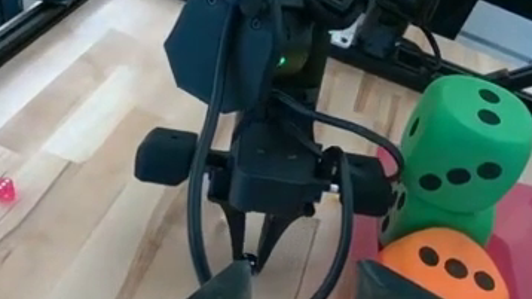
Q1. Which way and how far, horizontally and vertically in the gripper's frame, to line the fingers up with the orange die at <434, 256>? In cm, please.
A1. 11.6 right and 10.9 down

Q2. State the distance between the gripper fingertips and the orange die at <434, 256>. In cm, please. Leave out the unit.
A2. 27.3

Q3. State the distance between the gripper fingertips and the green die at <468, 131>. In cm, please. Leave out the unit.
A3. 25.8

